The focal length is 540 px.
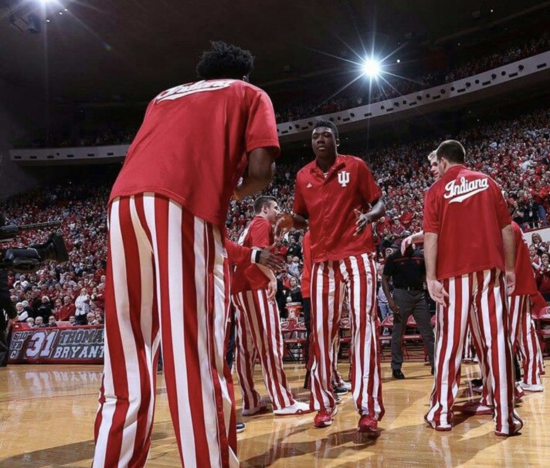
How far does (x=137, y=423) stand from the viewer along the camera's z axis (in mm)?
1739

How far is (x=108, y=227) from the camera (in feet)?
5.99

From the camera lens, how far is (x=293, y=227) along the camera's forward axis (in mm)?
3994

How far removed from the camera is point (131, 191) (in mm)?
1794

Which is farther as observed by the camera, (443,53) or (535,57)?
(443,53)

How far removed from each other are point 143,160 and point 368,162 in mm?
22641

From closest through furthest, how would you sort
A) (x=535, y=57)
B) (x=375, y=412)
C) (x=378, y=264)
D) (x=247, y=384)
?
1. (x=375, y=412)
2. (x=247, y=384)
3. (x=378, y=264)
4. (x=535, y=57)

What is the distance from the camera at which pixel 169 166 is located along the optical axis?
1.79 m

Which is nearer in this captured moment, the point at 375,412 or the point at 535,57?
the point at 375,412

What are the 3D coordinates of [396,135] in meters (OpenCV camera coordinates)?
(5.52, -4.48, 24.81)

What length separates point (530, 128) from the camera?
1898cm

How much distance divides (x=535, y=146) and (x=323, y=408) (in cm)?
1552

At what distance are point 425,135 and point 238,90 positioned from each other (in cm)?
2292

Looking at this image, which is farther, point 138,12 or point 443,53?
point 443,53

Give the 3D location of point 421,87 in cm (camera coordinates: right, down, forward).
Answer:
(598, -595, 2212)

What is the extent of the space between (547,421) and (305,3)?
17868 mm

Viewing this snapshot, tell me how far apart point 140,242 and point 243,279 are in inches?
104

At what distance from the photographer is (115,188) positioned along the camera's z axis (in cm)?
185

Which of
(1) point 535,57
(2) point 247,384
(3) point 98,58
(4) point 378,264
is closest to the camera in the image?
(2) point 247,384

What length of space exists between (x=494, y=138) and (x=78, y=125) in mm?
21918

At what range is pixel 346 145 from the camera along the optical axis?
26.2m

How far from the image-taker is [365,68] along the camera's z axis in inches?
952

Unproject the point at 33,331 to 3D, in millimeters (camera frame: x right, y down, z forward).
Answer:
(-5432, 2190, 12234)
